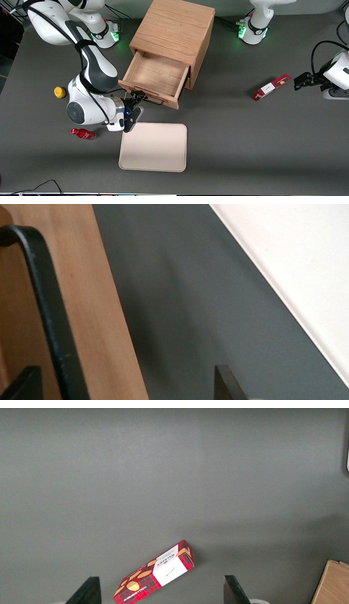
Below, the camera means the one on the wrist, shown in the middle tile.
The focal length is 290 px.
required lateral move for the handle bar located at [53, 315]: left
